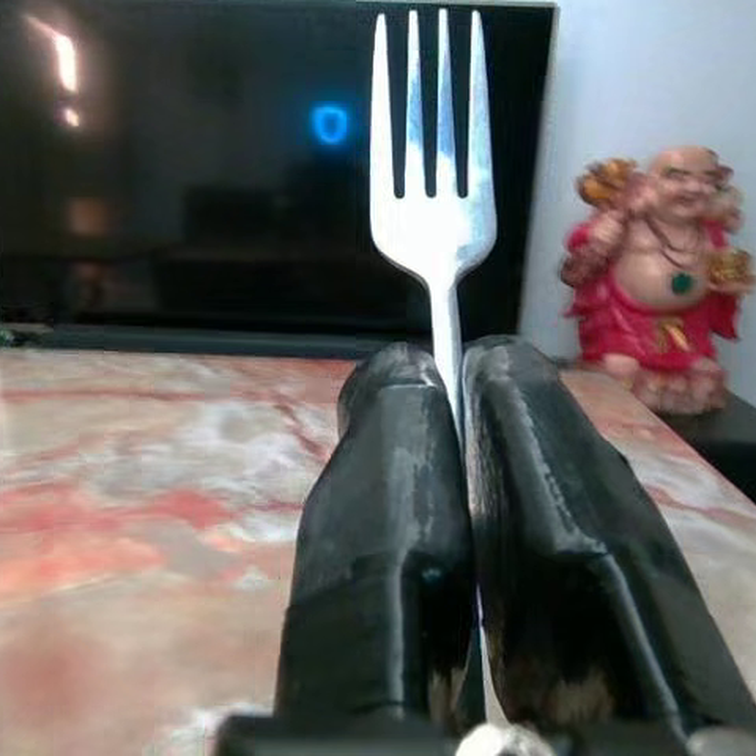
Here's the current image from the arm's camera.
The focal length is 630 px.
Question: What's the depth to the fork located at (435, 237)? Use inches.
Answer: Approx. 4.4in.

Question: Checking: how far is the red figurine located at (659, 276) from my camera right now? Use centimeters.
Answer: Approx. 107.5cm.

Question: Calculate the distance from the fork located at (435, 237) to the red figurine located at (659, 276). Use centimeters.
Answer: Approx. 109.7cm.

